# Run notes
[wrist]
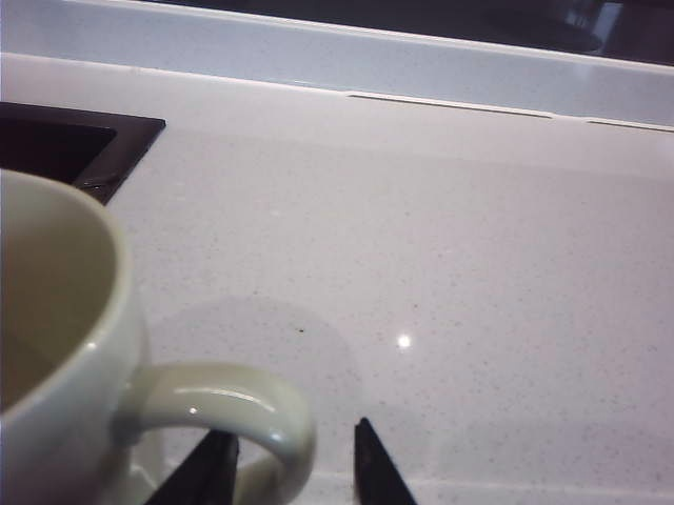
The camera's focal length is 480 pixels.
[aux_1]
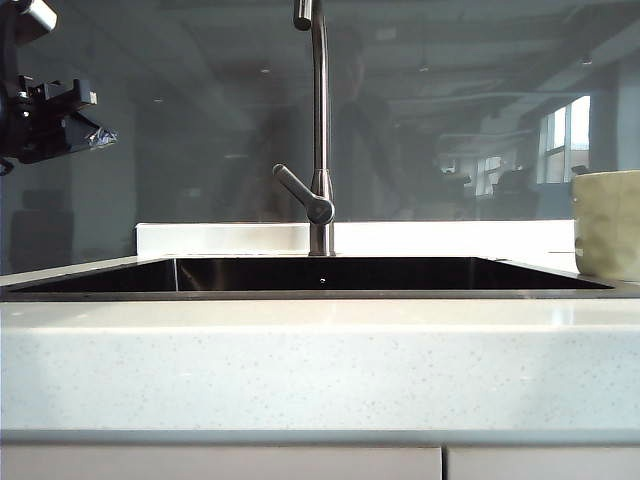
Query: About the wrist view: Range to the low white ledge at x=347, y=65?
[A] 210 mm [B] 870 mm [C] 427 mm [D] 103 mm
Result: [C] 427 mm
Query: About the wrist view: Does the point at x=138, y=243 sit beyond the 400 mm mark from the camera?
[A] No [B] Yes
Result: [A] No
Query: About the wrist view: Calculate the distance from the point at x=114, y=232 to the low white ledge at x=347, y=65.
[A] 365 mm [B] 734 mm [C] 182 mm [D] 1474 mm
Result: [A] 365 mm
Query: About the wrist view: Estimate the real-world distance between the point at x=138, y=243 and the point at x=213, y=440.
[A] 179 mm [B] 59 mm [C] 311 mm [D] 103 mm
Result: [A] 179 mm
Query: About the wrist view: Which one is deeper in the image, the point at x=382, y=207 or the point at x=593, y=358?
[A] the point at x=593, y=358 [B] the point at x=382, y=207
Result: [B] the point at x=382, y=207
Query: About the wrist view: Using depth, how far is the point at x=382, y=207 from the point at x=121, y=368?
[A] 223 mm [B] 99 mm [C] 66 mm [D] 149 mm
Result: [A] 223 mm
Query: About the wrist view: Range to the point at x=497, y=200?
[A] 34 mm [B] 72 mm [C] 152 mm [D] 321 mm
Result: [D] 321 mm
